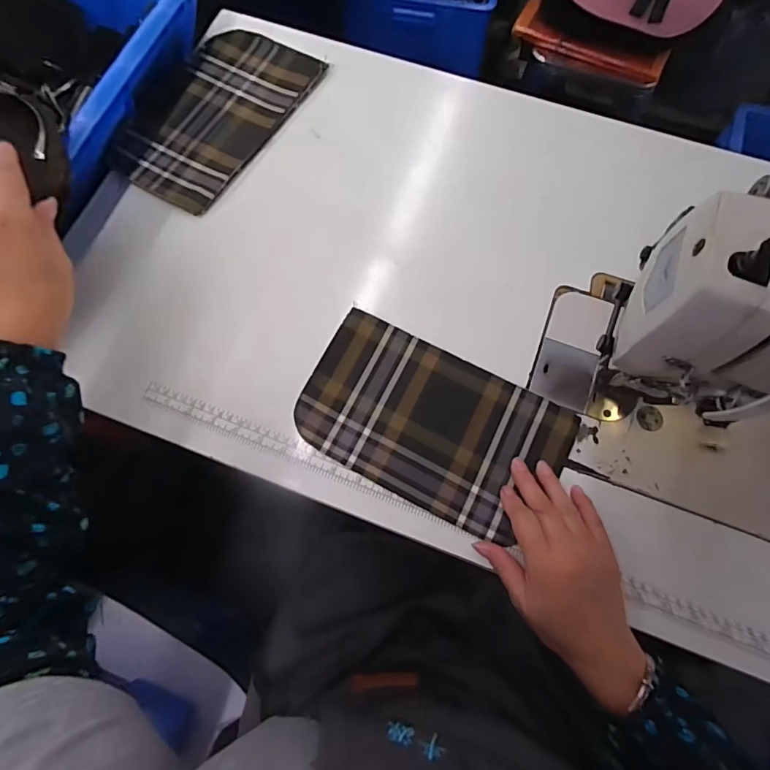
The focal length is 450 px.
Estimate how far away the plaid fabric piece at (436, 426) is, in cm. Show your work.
Opposite edges: (322, 357), (559, 474)
Actual span ≈ 25.3 cm
Span in the image = √((559 − 322)² + (474 − 357)²) = 264 px
Distance = focal length × actual span ÷ span in the image = 450 × 25.3 ÷ 264 = 43.1 cm
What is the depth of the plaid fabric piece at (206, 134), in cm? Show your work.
Opposite edges: (276, 41), (144, 190)
Actual span ≈ 23.7 cm
Span in the image = √((276 − 144)² + (190 − 41)²) = 199 px
Distance = focal length × actual span ÷ span in the image = 450 × 23.7 ÷ 199 = 53.6 cm
